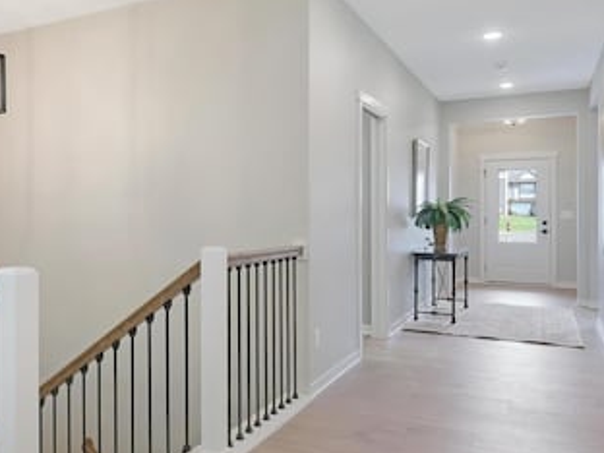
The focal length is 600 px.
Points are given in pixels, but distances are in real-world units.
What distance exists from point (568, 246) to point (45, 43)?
8.32 meters

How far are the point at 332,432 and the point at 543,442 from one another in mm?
1029

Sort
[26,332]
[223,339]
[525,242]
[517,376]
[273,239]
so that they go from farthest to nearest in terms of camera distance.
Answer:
1. [525,242]
2. [517,376]
3. [273,239]
4. [223,339]
5. [26,332]

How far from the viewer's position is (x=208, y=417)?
278cm

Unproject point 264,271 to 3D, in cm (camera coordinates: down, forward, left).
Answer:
(26, 349, 24)

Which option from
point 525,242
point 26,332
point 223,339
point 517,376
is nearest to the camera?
point 26,332

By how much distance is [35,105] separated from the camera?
4.60 metres

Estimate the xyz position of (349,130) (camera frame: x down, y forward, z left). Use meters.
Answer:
(-0.71, 4.48, -0.32)

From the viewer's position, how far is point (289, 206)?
372 cm

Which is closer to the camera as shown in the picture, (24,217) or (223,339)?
(223,339)

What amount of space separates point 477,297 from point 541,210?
8.19ft

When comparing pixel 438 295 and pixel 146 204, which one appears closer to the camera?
pixel 146 204

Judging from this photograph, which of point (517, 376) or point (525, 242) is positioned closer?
point (517, 376)

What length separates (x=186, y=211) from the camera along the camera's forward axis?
4058 mm

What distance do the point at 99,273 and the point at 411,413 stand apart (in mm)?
2411

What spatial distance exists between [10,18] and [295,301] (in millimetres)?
3123

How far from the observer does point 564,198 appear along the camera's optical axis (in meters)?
10.0

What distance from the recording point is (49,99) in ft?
14.9

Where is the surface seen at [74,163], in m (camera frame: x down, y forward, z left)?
(-0.50, 4.46, 1.79)

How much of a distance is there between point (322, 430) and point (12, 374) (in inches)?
77.7

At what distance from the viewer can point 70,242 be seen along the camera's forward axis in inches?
178

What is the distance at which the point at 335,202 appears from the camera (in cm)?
416

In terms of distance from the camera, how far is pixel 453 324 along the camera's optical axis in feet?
20.7
